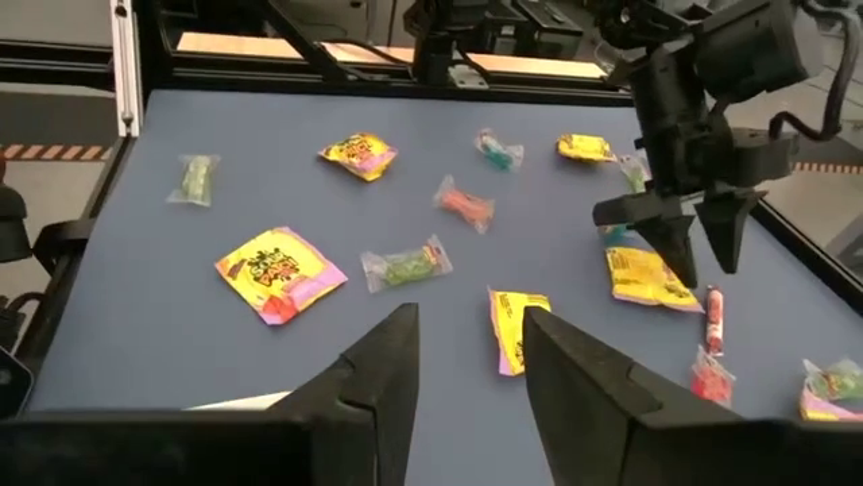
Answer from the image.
Along the gripper's forward direction, how far do the fingertips have left to the pink-red candy stick at 715,296? Answer in a sentence. -> The forward distance from the fingertips along the gripper's pointing direction to the pink-red candy stick at 715,296 is 28.1 cm.
left or right to line up w/ the pink-red candy stick at 715,296? Answer in a sentence. -> To grasp the pink-red candy stick at 715,296, the jaws have to slide right.
